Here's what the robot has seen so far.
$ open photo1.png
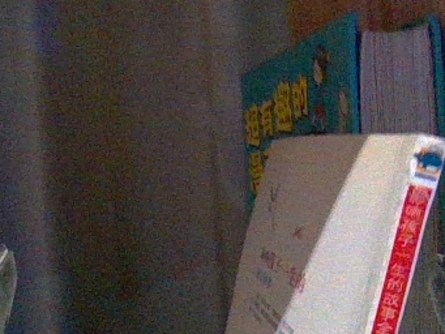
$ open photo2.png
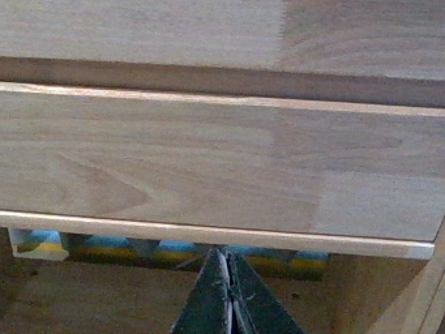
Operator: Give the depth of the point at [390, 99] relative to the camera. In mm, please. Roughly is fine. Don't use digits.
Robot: four hundred twenty-six millimetres
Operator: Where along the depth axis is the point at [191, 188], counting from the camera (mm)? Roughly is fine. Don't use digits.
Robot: four hundred sixty-five millimetres
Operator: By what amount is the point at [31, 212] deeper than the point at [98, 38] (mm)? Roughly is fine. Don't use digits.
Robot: ninety-six millimetres
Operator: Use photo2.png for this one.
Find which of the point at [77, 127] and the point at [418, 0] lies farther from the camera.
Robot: the point at [77, 127]
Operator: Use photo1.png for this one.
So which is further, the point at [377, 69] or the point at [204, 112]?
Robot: the point at [204, 112]
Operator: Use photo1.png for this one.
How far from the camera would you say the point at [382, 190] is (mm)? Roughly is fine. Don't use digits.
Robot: one hundred ninety-two millimetres
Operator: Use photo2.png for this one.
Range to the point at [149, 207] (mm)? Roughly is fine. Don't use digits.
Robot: four hundred seventy-eight millimetres
